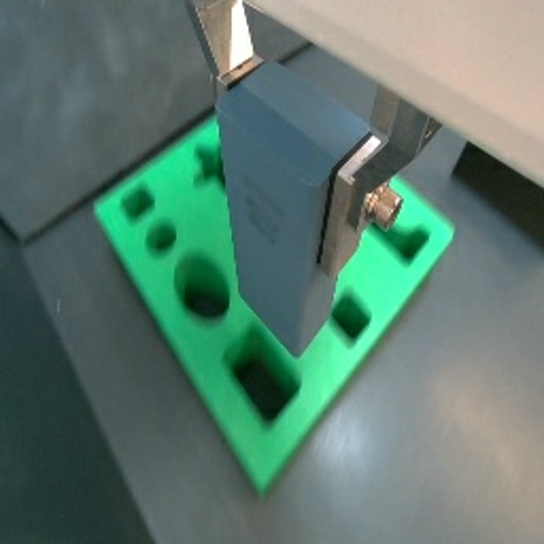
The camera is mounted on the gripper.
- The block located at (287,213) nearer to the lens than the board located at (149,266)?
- yes
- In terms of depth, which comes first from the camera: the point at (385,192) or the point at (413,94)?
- Should be the point at (413,94).
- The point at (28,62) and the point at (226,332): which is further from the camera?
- The farther one is the point at (28,62).
